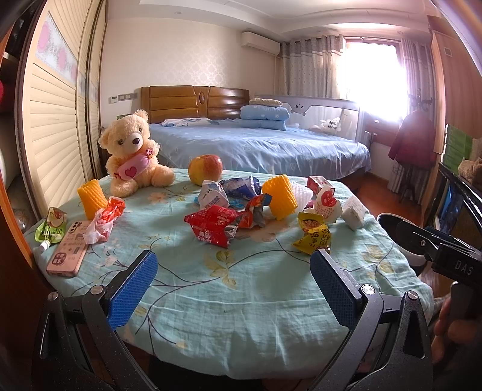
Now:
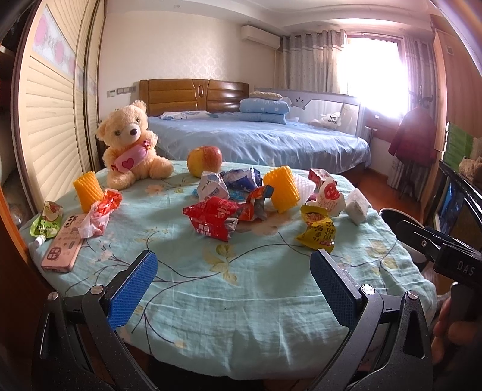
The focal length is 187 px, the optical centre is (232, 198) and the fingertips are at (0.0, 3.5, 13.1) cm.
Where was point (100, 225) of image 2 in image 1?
[105, 232]
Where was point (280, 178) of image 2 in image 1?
[277, 186]
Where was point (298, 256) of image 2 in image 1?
[295, 261]
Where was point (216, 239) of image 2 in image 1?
[216, 245]
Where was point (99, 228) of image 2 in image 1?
[103, 234]
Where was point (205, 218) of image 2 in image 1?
[206, 226]
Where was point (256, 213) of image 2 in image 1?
[255, 221]
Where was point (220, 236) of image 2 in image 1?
[220, 243]
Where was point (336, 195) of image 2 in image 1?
[333, 202]
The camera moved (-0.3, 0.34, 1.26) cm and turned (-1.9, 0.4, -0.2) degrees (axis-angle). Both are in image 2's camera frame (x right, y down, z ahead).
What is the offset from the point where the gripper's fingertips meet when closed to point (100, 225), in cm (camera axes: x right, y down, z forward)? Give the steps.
Same point in image 1: (105, 232)
Lens distortion: too large to triangulate
Depth by eye ≈ 25.7 cm
Right of the camera ≈ -22.3 cm
Down from the camera ≈ 4.7 cm
Offset = (right, down, depth) − fingertips = (-22.3, 4.7, 25.7) − (0.0, 3.5, 13.1) = (-22.3, 1.2, 12.6) cm
If I closed now, would that point be between the fingertips? no
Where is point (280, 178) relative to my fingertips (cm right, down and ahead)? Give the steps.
Same point in image 1: (277, 186)
Lens distortion: small
Corrected for the turn = (277, 186) rotated by (1.9, -0.4, 0.2) degrees = (276, 180)
Parallax in x = 276 − 280 = -4 px, too small to triangulate
Depth by eye ≈ 31.2 cm
Right of the camera ≈ 8.2 cm
Down from the camera ≈ -3.4 cm
Offset = (right, down, depth) − fingertips = (8.2, -3.4, 31.2) − (0.0, 3.5, 13.1) = (8.2, -6.9, 18.1) cm
If I closed now, would that point be between the fingertips? no
